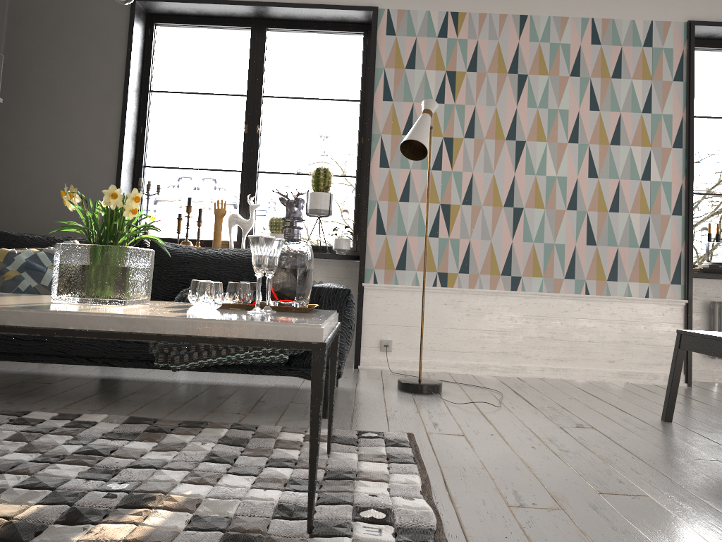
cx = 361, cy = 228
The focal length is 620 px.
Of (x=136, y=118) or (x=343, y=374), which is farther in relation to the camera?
(x=136, y=118)

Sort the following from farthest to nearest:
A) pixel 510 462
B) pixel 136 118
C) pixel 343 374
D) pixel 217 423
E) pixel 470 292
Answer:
pixel 136 118, pixel 470 292, pixel 343 374, pixel 217 423, pixel 510 462

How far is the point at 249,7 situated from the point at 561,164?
101 inches

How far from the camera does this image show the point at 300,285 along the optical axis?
2029mm

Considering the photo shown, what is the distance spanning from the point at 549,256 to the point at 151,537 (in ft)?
11.8

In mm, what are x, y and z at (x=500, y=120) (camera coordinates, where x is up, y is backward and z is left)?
(785, -4536, -1018)

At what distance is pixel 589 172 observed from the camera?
450 centimetres

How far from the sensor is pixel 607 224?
4465 mm

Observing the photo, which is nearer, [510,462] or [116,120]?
[510,462]

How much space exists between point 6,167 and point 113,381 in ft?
6.99

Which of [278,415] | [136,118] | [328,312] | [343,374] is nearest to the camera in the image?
[328,312]

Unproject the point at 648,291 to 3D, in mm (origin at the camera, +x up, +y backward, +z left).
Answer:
(-449, -4420, -2036)

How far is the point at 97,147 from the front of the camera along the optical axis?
4.56 meters

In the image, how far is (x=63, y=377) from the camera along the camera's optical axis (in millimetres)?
3421

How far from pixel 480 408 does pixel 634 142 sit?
8.07 ft

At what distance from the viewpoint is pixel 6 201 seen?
4.54 m

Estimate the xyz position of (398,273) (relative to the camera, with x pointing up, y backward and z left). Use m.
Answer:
(-0.32, -4.46, -0.26)

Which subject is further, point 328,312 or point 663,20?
point 663,20

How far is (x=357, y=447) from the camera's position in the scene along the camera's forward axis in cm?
231

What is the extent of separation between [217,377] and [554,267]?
2429 mm

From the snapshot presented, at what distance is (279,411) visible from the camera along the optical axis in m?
2.88

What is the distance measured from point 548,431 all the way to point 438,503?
1.15m

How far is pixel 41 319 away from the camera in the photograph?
1518 mm
